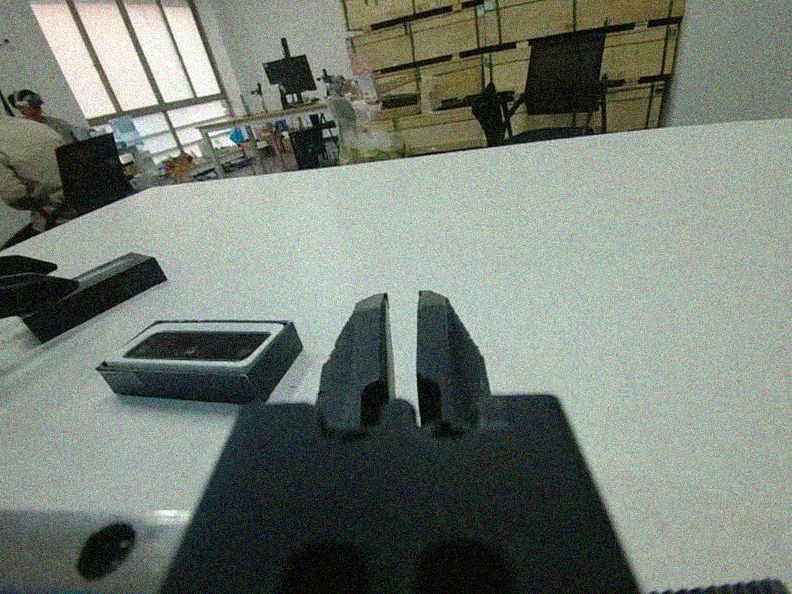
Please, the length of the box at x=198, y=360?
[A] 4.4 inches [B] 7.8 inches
A
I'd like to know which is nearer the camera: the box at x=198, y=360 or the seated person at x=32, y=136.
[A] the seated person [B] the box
B
